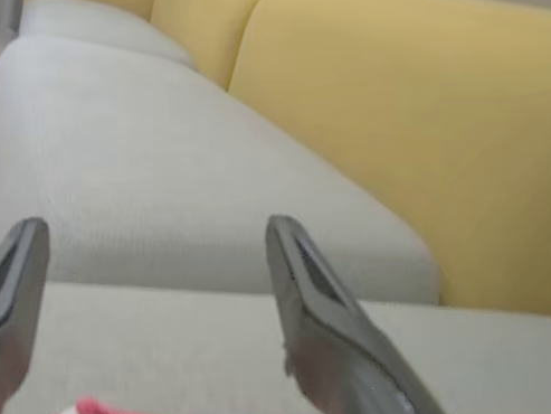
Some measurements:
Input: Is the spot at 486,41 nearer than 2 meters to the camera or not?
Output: yep
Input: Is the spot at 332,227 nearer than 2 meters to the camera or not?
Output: yep
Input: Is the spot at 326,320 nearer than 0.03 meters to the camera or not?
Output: nope
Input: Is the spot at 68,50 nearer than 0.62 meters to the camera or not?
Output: nope
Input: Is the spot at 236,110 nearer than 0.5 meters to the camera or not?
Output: nope
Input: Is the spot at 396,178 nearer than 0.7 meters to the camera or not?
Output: nope
